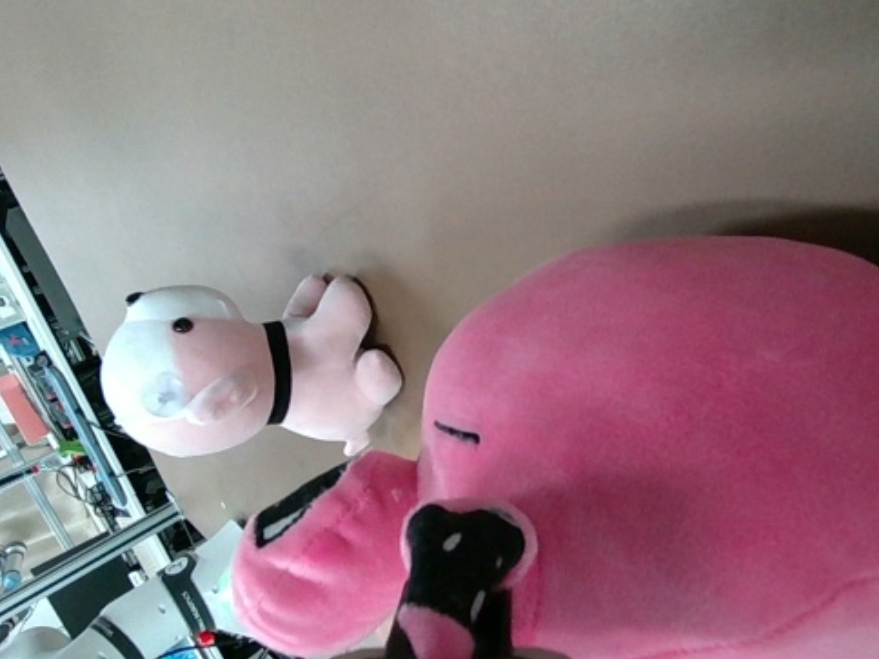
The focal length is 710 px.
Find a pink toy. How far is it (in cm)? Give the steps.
Pixel: (195, 376)
Endpoints: (102, 367), (394, 364)
Size in pixels = √((394 - 102)² + (367 - 364)²) = 292 px
Physical size ≈ 18.6 cm
Distance = focal length × physical size / size in pixels = 710 × 18.6 / 292 = 45.2 cm
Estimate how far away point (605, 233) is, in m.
0.31
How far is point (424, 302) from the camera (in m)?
0.45
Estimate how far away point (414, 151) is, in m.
0.39
